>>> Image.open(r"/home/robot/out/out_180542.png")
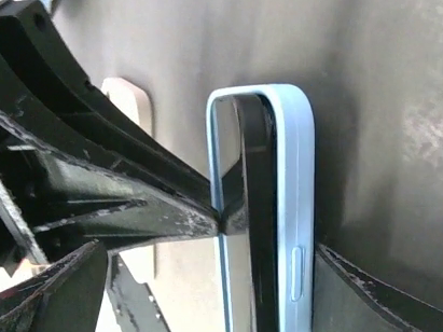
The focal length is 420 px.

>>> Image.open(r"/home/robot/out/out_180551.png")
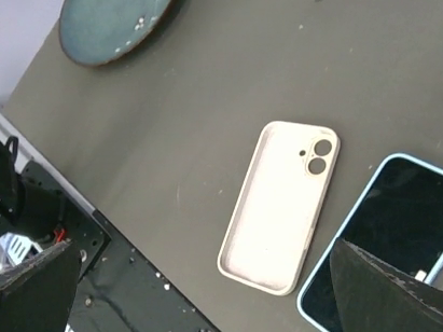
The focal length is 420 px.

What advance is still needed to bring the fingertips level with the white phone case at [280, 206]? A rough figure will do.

Around 155mm.

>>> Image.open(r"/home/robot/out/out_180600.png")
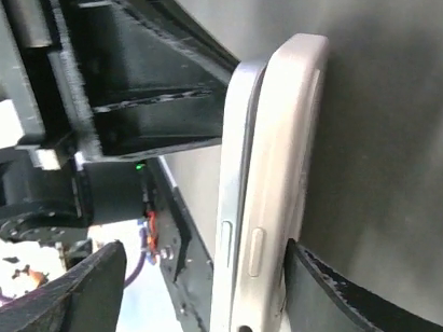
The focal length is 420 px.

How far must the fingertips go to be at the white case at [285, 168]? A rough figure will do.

Around 47mm.

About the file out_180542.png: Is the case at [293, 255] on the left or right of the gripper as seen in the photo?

Right.

